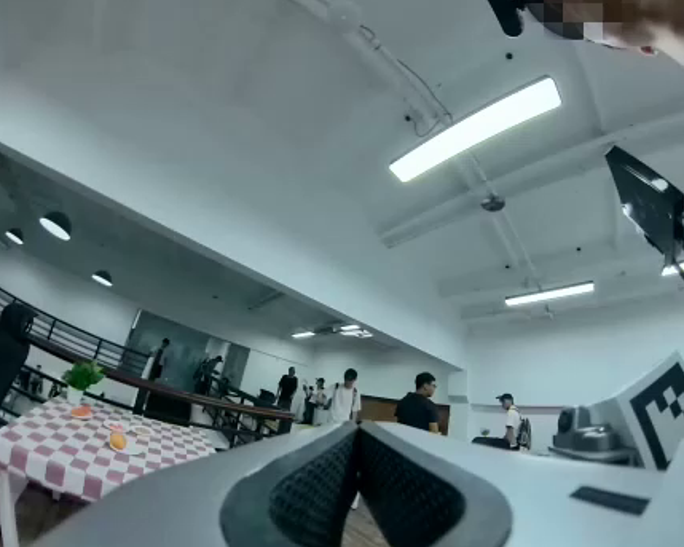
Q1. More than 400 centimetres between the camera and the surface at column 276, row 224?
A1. No.

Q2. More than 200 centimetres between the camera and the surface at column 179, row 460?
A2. No.

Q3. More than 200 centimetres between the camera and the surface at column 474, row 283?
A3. Yes.

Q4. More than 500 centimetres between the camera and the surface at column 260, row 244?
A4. No.

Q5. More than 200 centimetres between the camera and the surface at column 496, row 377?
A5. Yes.

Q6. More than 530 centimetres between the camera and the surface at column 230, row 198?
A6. No.

